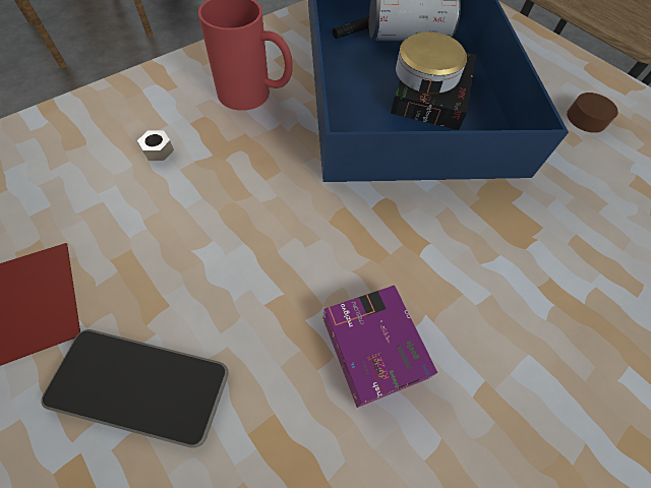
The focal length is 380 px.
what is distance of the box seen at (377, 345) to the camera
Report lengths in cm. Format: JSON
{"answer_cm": 32.7}

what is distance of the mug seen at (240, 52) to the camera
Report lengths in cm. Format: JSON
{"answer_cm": 43.3}

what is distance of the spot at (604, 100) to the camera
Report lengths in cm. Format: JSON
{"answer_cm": 51.7}

